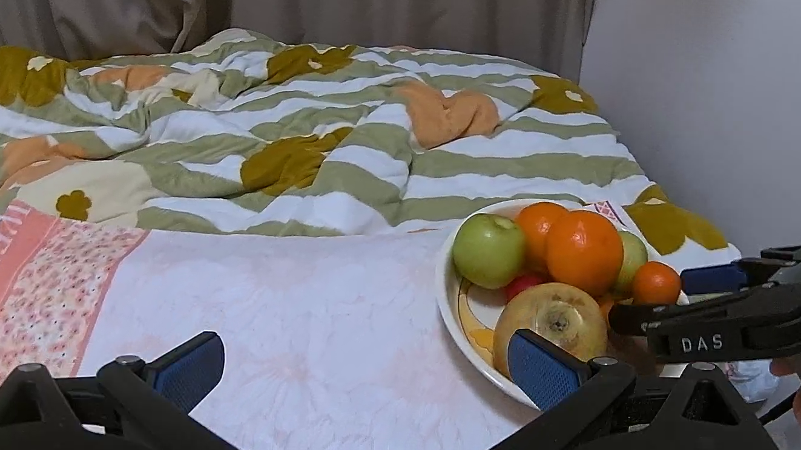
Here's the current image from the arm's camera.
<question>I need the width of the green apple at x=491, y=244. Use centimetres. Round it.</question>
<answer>5 cm</answer>
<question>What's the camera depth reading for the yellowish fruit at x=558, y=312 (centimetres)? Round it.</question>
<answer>23 cm</answer>
